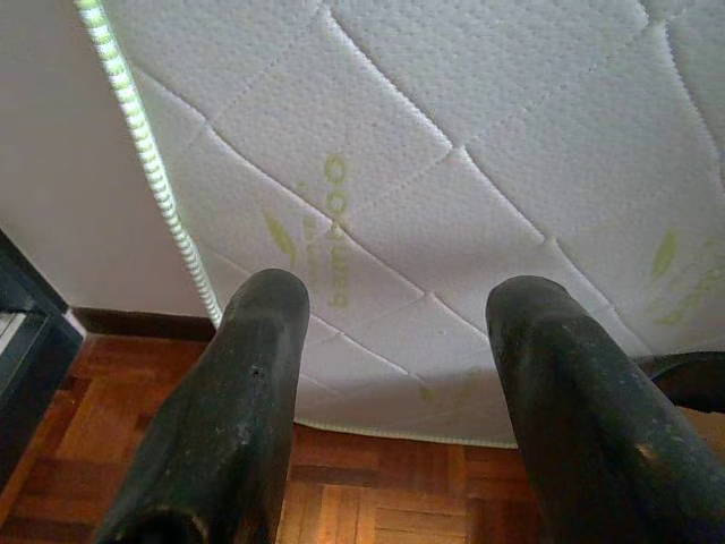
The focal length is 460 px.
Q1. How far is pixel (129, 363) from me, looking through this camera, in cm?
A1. 77.0 cm.

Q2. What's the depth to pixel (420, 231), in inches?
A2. 12.7 in.

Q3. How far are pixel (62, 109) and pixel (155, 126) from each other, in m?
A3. 0.227 m.

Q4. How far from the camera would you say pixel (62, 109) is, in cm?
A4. 41.9 cm.

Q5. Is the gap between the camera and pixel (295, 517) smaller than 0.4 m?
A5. No.

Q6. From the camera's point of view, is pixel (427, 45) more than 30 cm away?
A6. No.

